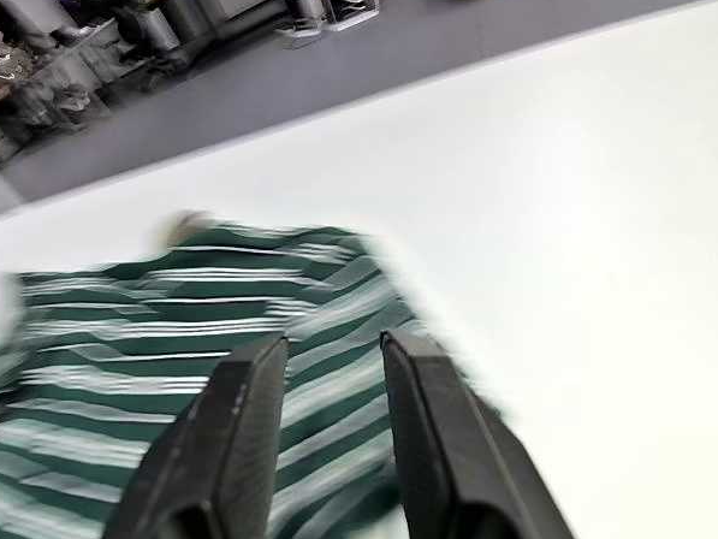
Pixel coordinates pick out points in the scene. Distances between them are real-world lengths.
distance from the spot at 346,367 to the spot at 57,331?
My estimate is 25.2 cm.
What depth does the camera see the spot at 57,331 at?
Approximately 28.1 cm.
For this image, determine the depth of the spot at 274,375.
8.2 cm or so.
Where along the depth axis is the spot at 312,355, counting from the camera?
Roughly 19.8 cm.
How far is the spot at 312,355 to the spot at 274,375?
Around 11.9 cm.
How far does the spot at 628,372 lie from the point of view of this shot?
Its depth is about 15.0 cm.
